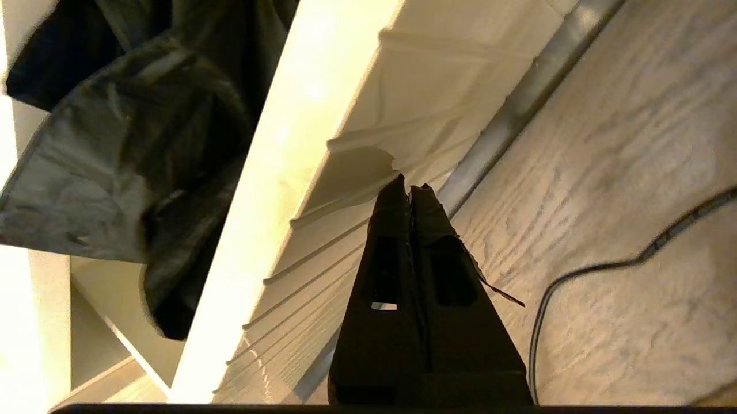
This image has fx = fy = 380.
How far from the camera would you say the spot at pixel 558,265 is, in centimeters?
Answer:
45.5cm
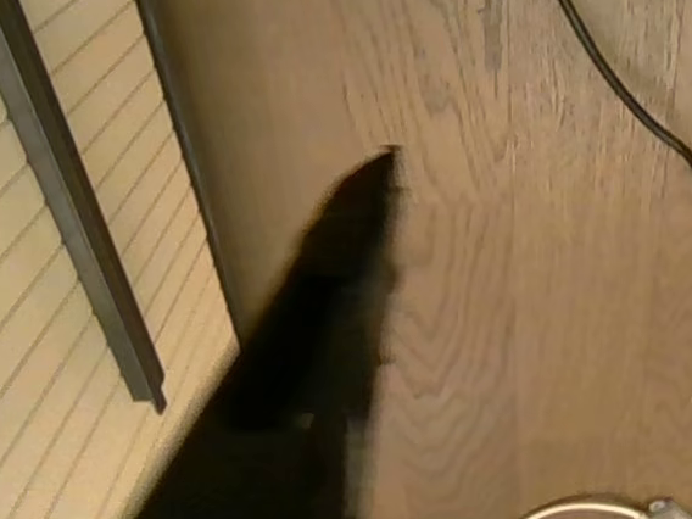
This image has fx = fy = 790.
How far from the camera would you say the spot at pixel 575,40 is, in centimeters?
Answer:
55.9cm
